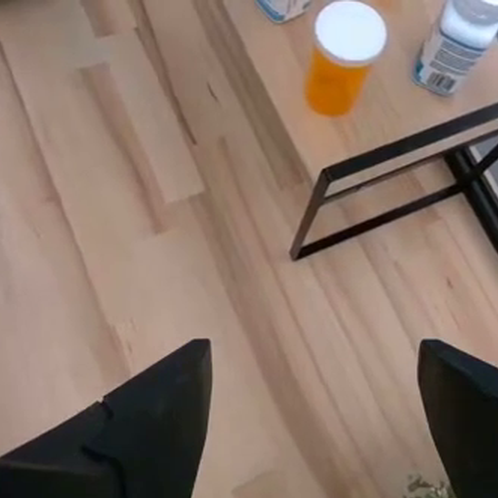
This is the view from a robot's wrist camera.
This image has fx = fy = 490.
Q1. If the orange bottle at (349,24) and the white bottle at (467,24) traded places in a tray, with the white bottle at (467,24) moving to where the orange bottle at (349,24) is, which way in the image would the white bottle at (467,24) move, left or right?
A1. left

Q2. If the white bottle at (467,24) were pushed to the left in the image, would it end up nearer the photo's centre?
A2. yes

